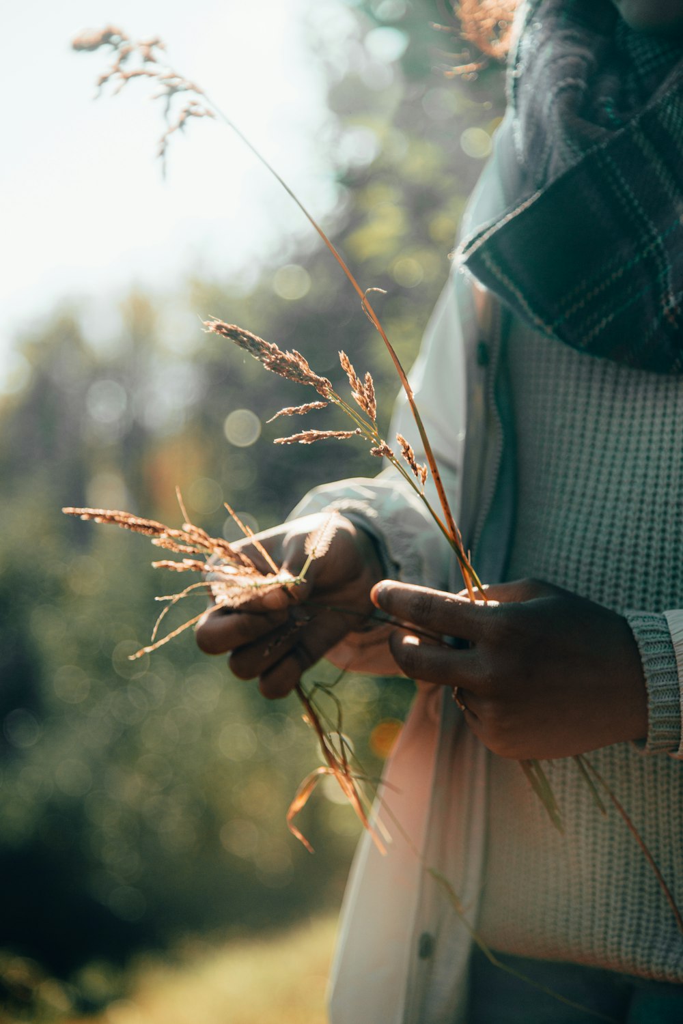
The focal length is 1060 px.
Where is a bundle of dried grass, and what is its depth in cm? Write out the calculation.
Pixel: (237, 592)
Endpoints: (178, 491), (384, 850)
Size in pixels = sqrt((384 - 178)**2 + (850 - 491)**2) = 414 px
Real size ~ 24.0 cm
Depth = focal length * real size / size in pixels = 1060 * 24.0 / 414 = 61.4 cm
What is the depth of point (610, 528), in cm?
71.4
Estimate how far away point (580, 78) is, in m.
0.716
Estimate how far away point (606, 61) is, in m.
0.745
